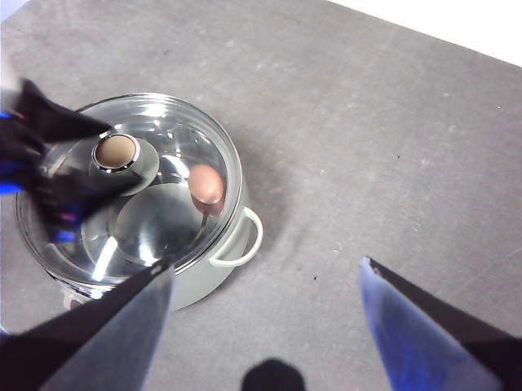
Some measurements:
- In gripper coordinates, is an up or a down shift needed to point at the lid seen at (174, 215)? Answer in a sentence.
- In the gripper's own frame, pointing straight at the lid seen at (174, 215) requires the gripper to move down.
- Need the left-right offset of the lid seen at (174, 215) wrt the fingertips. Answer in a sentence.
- The TCP must translate sideways to align with the lid, by 128 millimetres to the left.
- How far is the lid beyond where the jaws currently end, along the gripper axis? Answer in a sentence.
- Along the gripper's pointing direction, the lid lies ahead of the fingertips by 353 millimetres.
